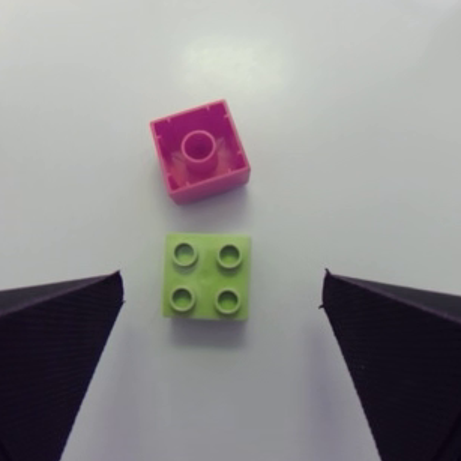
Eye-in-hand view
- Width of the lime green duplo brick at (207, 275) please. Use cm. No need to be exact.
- The estimated width of the lime green duplo brick at (207, 275) is 3 centimeters.
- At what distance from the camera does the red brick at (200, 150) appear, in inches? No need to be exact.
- The depth of the red brick at (200, 150) is 5 inches.
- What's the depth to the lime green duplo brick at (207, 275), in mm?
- The lime green duplo brick at (207, 275) is at a depth of 120 millimeters.
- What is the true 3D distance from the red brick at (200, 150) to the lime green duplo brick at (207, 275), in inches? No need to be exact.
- The real-world distance between the red brick at (200, 150) and the lime green duplo brick at (207, 275) is approximately 2 inches.
